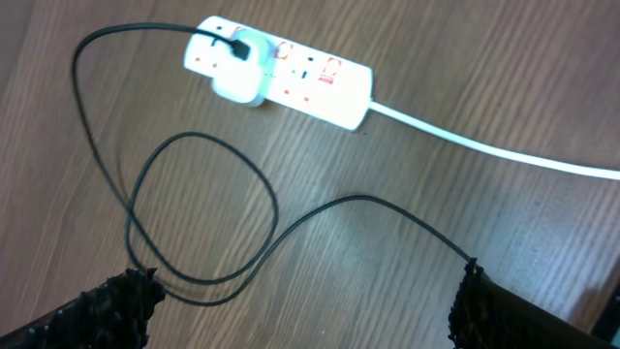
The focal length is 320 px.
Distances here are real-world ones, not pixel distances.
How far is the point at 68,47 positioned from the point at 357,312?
48.5cm

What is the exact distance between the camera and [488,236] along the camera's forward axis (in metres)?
0.313

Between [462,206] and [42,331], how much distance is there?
13.05 inches

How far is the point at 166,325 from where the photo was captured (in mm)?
382

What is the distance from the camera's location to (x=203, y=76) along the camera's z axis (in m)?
0.367

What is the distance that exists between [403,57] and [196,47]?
0.730 ft

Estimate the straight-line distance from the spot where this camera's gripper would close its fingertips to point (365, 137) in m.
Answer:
0.258

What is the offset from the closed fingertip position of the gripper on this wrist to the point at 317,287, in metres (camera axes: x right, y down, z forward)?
(0.012, 0.091, 0.251)

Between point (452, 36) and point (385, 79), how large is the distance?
0.079 metres

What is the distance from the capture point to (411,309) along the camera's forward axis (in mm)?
328

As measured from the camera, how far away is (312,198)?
0.346m

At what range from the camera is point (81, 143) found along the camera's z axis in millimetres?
402

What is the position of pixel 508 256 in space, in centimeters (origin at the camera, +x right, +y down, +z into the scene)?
(20.0, 8.3, 31.0)

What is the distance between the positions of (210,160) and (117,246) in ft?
0.550

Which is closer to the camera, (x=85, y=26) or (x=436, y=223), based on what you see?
(x=436, y=223)

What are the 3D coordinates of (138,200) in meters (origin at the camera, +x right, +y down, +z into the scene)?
(-0.209, 0.033, 0.387)

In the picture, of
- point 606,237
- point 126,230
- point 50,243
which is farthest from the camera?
point 50,243

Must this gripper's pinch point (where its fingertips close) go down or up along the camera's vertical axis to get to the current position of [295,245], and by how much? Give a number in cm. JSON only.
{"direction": "down", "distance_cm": 4.6}

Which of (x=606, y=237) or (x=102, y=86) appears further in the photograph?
(x=102, y=86)

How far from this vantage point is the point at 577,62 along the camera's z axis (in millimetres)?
296

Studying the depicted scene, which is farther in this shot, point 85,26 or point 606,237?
point 85,26

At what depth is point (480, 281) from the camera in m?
0.085

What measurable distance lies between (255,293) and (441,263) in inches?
8.11

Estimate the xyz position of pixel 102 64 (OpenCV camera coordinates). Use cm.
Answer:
(-25.9, -13.7, 39.4)

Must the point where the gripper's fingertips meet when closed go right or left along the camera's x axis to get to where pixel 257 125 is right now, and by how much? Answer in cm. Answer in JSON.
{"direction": "left", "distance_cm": 5.6}

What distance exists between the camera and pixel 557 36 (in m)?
0.299

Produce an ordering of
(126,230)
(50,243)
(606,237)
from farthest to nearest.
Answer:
(50,243), (126,230), (606,237)
